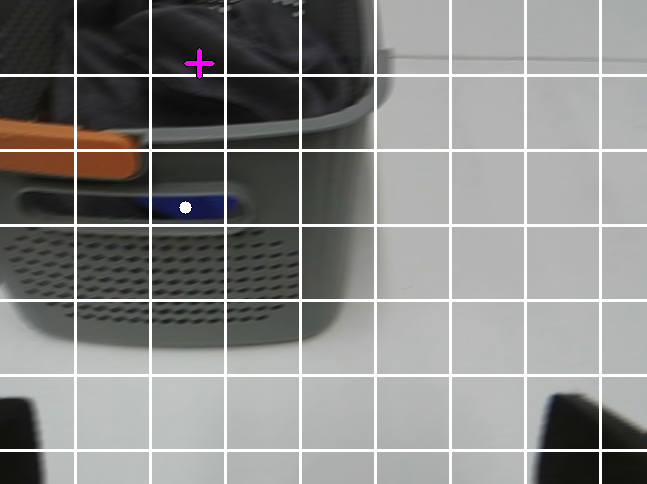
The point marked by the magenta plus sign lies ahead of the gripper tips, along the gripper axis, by forty-four centimetres.
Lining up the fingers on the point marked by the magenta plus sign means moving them seven centimetres left and five centimetres up.
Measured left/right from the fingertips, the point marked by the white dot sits six centimetres left.
